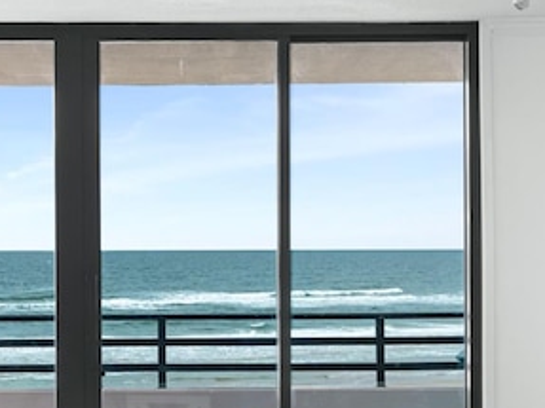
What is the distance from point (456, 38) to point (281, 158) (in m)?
0.99

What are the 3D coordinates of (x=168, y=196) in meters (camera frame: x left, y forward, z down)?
(0.49, 5.73, -0.04)

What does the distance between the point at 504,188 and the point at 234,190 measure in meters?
1.23

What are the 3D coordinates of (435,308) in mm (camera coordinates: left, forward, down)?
(-765, 5844, 492)

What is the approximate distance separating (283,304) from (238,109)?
0.94 meters

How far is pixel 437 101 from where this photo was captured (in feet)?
19.3

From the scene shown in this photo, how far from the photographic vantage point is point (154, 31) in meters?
5.72

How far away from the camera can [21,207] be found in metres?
5.64

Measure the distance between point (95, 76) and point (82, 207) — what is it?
61 cm

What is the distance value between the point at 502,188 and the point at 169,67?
1.63m

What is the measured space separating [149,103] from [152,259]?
73 cm

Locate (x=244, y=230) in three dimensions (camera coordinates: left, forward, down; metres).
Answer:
(0.13, 5.74, 0.12)

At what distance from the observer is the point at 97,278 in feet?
18.6

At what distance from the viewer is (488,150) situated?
5.73 m

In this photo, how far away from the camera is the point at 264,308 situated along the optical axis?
5755 mm

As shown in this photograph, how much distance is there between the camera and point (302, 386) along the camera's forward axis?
5.75 metres

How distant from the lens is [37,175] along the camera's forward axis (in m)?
5.68

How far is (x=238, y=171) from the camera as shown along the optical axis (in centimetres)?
577
